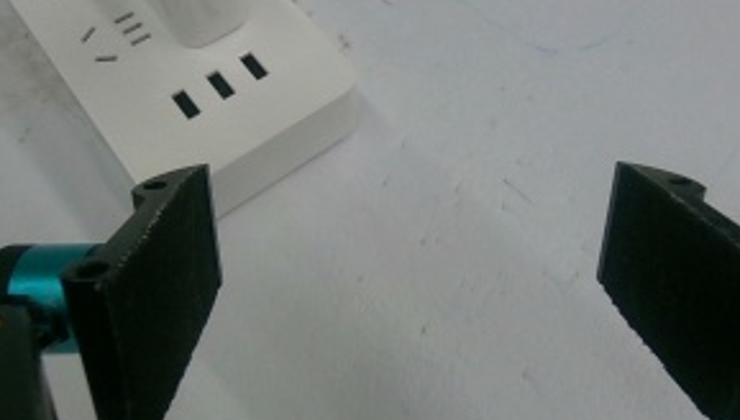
The z-distance from the camera to the surface at (354,134) is 22.7 cm.
The range from the camera to the surface at (608,193) is 22.1 cm.
Relative to the camera, the surface at (265,70) sits at a depth of 20.1 cm.
The surface at (518,282) has a depth from the camera of 20.3 cm.
